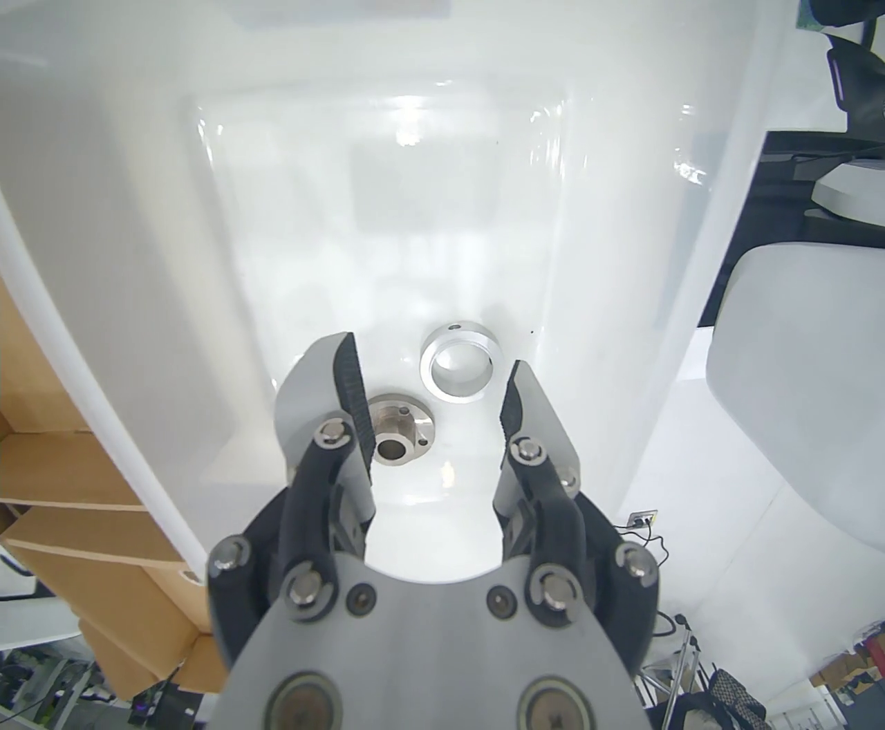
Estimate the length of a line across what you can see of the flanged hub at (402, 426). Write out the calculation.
True span ~ 4.5 cm
Endpoints: (399, 394), (406, 463)
Span in pixels = sqrt((406 - 399)**2 + (463 - 394)**2) = 69 px
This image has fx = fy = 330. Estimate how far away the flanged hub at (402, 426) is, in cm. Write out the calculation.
Depth = focal length * true span / span in pixels = 330 * 4.5 / 69 = 21.5 cm
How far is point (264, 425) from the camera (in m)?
0.234
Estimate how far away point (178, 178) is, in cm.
15.6
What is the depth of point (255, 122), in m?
0.145
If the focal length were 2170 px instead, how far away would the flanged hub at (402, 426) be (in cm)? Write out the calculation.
Depth = focal length * true span / span in pixels = 2170 * 4.5 / 69 = 141.5 cm
